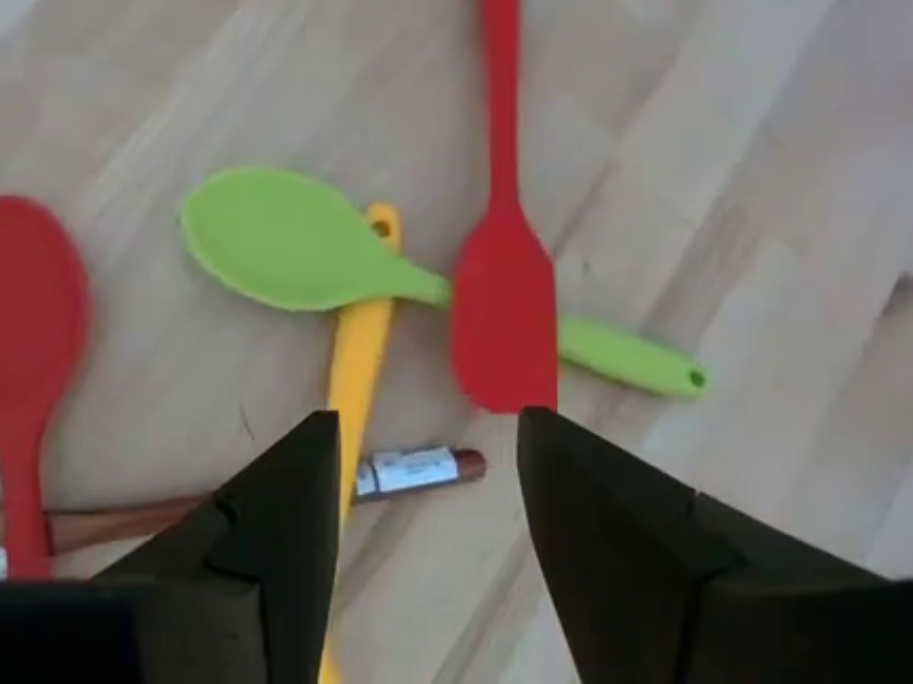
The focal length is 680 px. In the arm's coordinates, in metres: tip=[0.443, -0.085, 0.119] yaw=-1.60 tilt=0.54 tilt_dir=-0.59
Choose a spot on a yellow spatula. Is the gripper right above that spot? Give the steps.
Yellow spatula: pixel (356, 377)
Spot straight below the gripper: (284, 406)
Offset right in the image ≈ 0.020 m
Offset up in the image ≈ 0.009 m
Image right, in the arm's axes = (cos(yaw), sin(yaw)) = (cos(-1.60), sin(-1.60)) = (-0.029, -1.000)
Image up, in the arm's axes = (-sin(yaw), cos(yaw)) = (1.000, -0.029)
Move = offset right * image right + offset up * image up = 0.020 * (-0.029, -1.000) + 0.009 * (1.000, -0.029) = (0.008, -0.020) m
Goal = tip + move = (0.443, -0.085) + (0.008, -0.020) = (0.451, -0.105) m
Length of the move = sqrt(0.008^2 + (-0.020)^2) = 0.022 m
Lined up (within 0.02 m)? 0.022 >= 0.02, so no
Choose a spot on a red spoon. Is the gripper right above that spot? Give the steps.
Red spoon: pixel (5, 337)
Spot straight below the gripper: (284, 406)
Offset right in the image ≈ -0.081 m
Offset up in the image ≈ 0.020 m
Image right, in the arm's axes = (cos(yaw), sin(yaw)) = (cos(-1.60), sin(-1.60)) = (-0.029, -1.000)
Image up, in the arm's axes = (-sin(yaw), cos(yaw)) = (1.000, -0.029)
Move = offset right * image right + offset up * image up = -0.081 * (-0.029, -1.000) + 0.020 * (1.000, -0.029) = (0.022, 0.080) m
Goal = tip + move = (0.443, -0.085) + (0.022, 0.080) = (0.465, -0.005) m
Length of the move = sqrt(0.022^2 + 0.080^2) = 0.083 m
Lined up (within 0.02 m)? 0.083 >= 0.02, so no
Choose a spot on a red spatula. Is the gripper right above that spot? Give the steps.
Red spatula: pixel (503, 243)
Spot straight below the gripper: (284, 406)
Offset right in the image ≈ 0.068 m
Offset up in the image ≈ 0.052 m
Image right, in the arm's axes = (cos(yaw), sin(yaw)) = (cos(-1.60), sin(-1.60)) = (-0.029, -1.000)
Image up, in the arm's axes = (-sin(yaw), cos(yaw)) = (1.000, -0.029)
Move = offset right * image right + offset up * image up = 0.068 * (-0.029, -1.000) + 0.052 * (1.000, -0.029) = (0.050, -0.070) m
Goal = tip + move = (0.443, -0.085) + (0.050, -0.070) = (0.493, -0.155) m
Length of the move = sqrt(0.050^2 + (-0.070)^2) = 0.086 m
Lined up (within 0.02 m)? 0.086 >= 0.02, so no
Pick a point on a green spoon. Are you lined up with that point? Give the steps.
Green spoon: pixel (316, 251)
Spot straight below the gripper: (284, 406)
Offset right in the image ≈ 0.006 m
Offset up in the image ≈ 0.047 m
Image right, in the arm's axes = (cos(yaw), sin(yaw)) = (cos(-1.60), sin(-1.60)) = (-0.029, -1.000)
Image up, in the arm's axes = (-sin(yaw), cos(yaw)) = (1.000, -0.029)
Move = offset right * image right + offset up * image up = 0.006 * (-0.029, -1.000) + 0.047 * (1.000, -0.029) = (0.047, -0.007) m
Goal = tip + move = (0.443, -0.085) + (0.047, -0.007) = (0.490, -0.092) m
Length of the move = sqrt(0.047^2 + (-0.007)^2) = 0.048 m
Lined up (within 0.02 m)? 0.048 >= 0.02, so no
